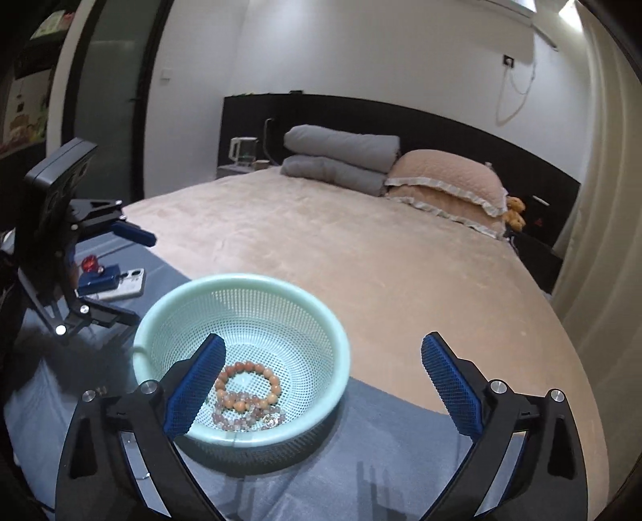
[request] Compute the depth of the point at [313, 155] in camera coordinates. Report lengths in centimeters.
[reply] 125.6
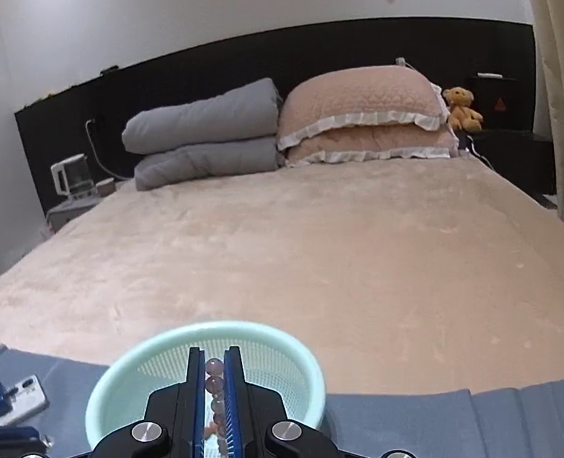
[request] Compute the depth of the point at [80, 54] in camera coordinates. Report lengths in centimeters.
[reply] 168.8
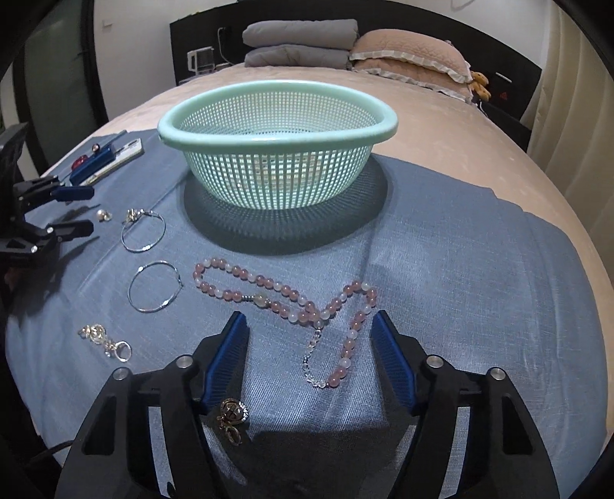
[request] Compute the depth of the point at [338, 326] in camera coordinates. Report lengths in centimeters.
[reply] 12.9
